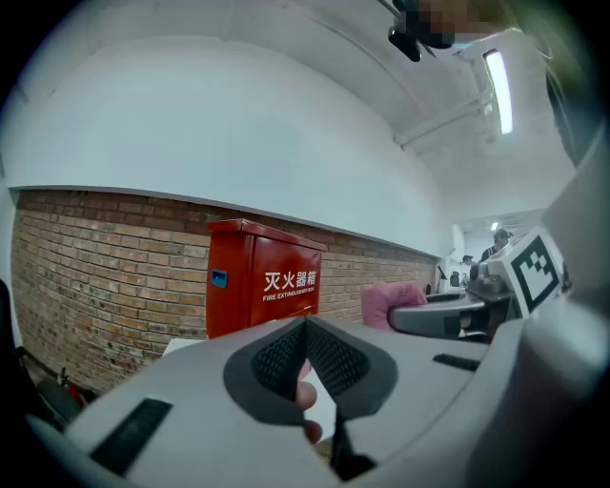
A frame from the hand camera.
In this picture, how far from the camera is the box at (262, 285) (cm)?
30.2
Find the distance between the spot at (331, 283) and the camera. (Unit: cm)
97.6
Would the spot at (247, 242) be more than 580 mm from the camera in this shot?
No
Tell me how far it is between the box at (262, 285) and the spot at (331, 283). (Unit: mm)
753
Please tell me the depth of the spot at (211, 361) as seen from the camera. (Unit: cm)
4.8
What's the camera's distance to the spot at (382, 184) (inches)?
45.2
